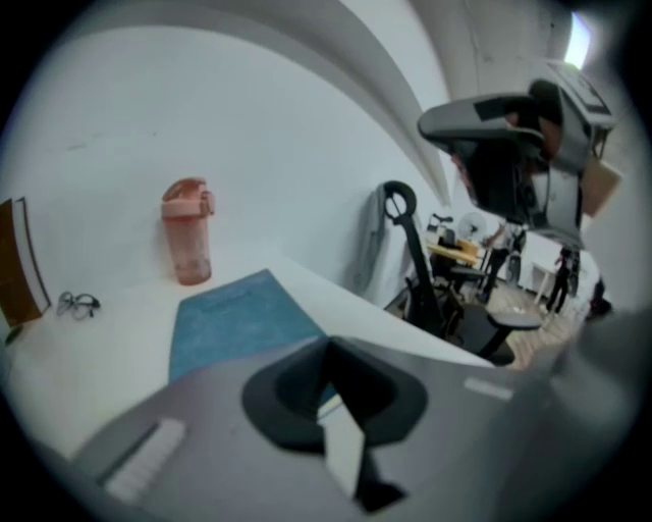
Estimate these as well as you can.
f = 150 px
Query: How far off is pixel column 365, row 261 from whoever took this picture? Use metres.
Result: 0.695 m
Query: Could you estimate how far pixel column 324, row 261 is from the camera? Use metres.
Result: 0.564 m
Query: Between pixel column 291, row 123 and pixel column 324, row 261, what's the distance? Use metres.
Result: 0.441 m
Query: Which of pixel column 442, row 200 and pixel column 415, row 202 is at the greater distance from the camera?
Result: pixel column 442, row 200
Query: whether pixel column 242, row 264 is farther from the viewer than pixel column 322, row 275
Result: no
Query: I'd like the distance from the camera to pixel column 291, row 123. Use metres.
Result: 0.308 m
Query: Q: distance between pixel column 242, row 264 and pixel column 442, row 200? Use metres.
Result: 3.232 m
